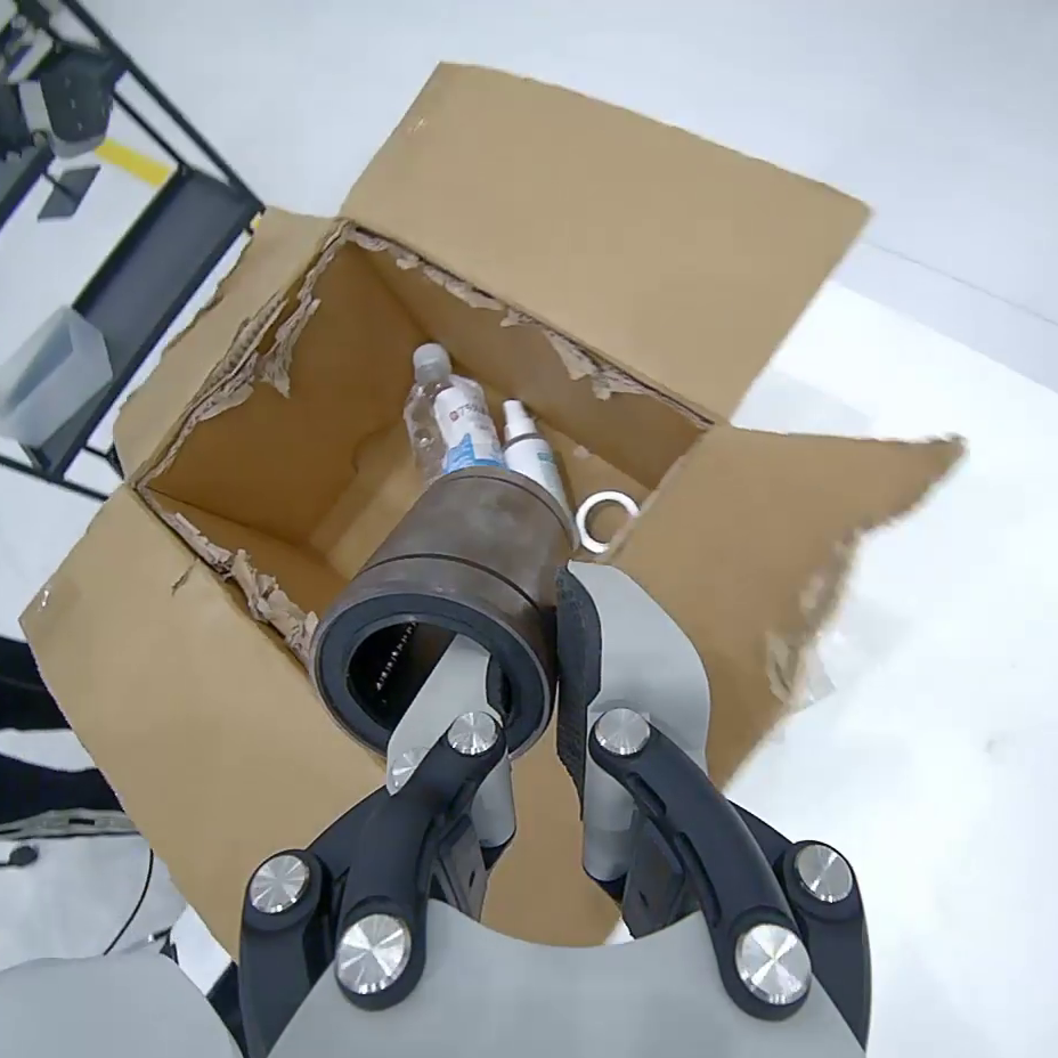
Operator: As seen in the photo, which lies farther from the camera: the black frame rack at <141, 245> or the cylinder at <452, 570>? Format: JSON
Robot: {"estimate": "black frame rack"}
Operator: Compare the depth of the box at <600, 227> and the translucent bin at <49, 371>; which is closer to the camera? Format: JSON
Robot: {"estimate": "box"}
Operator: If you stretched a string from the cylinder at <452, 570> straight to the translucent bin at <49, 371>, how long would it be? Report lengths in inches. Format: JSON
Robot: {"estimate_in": 61.0}
